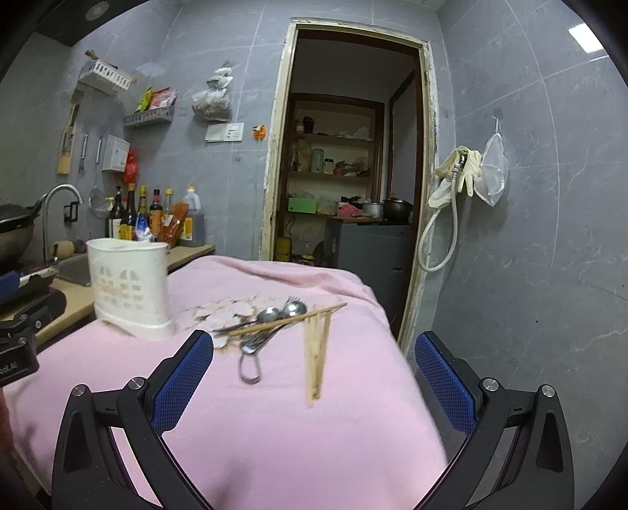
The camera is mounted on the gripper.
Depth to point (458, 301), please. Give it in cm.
around 88.7 cm

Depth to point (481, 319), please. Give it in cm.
around 71.6 cm

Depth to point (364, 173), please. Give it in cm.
around 221.6 cm

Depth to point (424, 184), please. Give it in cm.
around 100.8 cm

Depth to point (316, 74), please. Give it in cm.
around 174.9 cm

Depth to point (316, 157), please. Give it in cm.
around 216.8 cm

